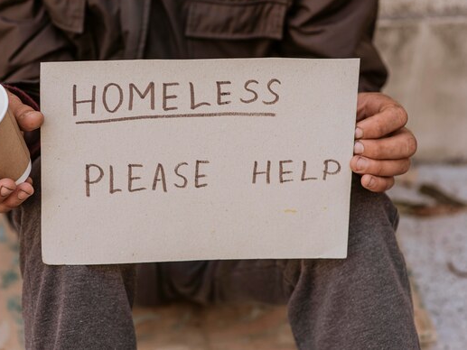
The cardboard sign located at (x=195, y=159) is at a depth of 1.139 m.
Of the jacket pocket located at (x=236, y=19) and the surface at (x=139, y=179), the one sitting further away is the jacket pocket located at (x=236, y=19).
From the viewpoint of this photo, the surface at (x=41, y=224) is 1.143 m away.
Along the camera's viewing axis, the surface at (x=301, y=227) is 1.162 m out.
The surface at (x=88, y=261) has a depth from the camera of 1.144 m.
